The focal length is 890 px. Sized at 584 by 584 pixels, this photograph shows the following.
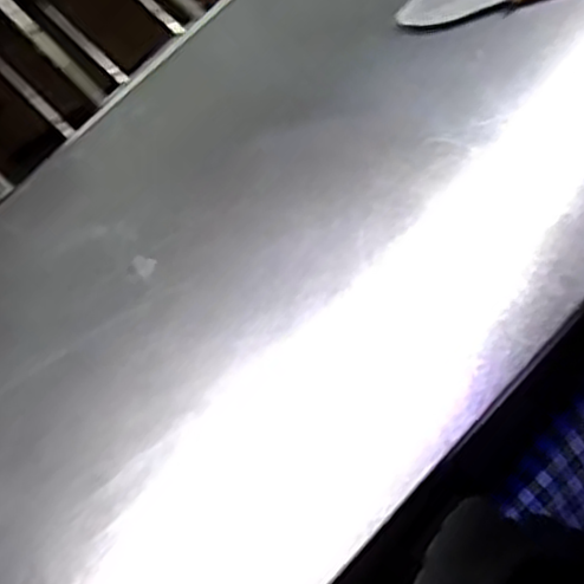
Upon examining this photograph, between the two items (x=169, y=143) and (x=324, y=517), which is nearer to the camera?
(x=324, y=517)

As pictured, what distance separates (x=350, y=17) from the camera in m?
0.435

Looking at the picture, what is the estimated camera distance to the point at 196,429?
0.398 m

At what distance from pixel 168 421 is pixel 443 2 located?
23.6 centimetres

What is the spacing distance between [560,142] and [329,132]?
10.9 cm

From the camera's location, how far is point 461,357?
385 mm

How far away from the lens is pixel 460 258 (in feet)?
1.292

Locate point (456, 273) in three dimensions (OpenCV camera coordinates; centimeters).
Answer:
(7.4, -0.8, 39.2)

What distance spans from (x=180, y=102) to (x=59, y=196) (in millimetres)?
73

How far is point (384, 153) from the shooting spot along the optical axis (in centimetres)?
41.3

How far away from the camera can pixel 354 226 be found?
410 millimetres

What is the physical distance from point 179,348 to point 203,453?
0.159 ft

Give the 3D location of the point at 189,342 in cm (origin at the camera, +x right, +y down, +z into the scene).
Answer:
(-4.5, 2.2, 40.9)

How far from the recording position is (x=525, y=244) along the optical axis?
394 millimetres

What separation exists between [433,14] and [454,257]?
4.82 inches

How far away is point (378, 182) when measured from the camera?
1.349 feet

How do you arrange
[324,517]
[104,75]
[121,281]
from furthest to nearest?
1. [104,75]
2. [121,281]
3. [324,517]

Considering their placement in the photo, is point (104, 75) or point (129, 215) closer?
point (129, 215)

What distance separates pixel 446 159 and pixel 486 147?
0.064 feet

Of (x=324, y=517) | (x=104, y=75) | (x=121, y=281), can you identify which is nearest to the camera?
(x=324, y=517)

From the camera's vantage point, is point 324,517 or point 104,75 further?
point 104,75

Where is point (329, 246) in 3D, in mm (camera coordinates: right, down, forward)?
(17, -21, 409)

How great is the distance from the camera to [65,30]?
85.8cm
